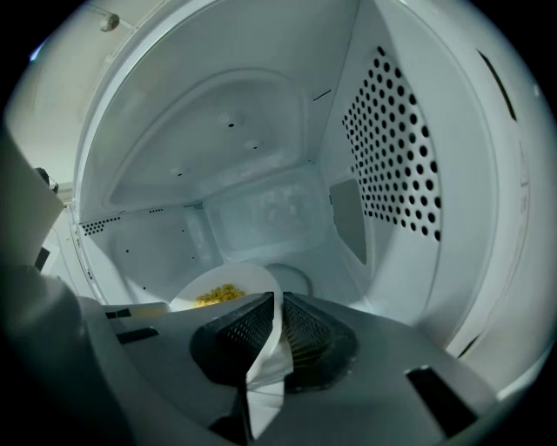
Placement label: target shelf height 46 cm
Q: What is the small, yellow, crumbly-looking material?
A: Probably some food
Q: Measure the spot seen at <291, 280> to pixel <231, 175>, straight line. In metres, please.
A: Best guess: 0.209 m.
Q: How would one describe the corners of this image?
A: Dark and vignetted
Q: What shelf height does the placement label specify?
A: The label specifies a shelf height of 46 cm.
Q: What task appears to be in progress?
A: A gripper appears to be placing an item inside an appliance or taking it out.
